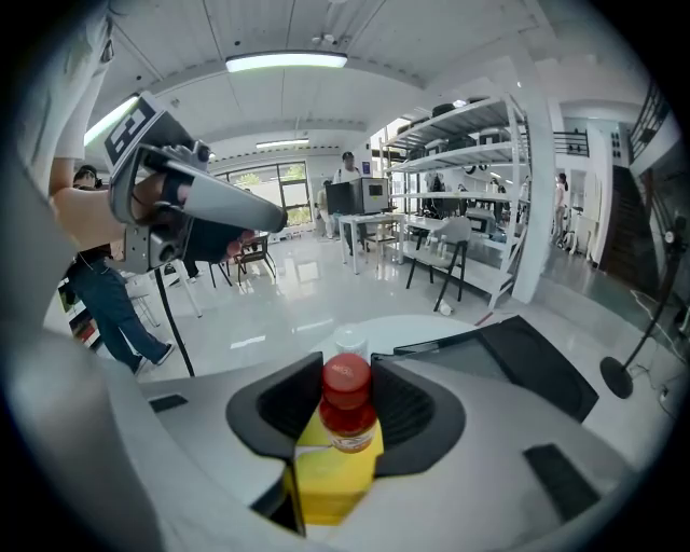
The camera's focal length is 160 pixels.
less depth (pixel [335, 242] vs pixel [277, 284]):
pixel [277, 284]
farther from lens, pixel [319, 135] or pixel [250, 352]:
pixel [319, 135]
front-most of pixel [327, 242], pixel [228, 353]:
pixel [228, 353]
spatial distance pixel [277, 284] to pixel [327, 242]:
2.29 m
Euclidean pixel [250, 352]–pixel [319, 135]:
4.98 m
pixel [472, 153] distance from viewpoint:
1.19 m
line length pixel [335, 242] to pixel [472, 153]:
3.42 m
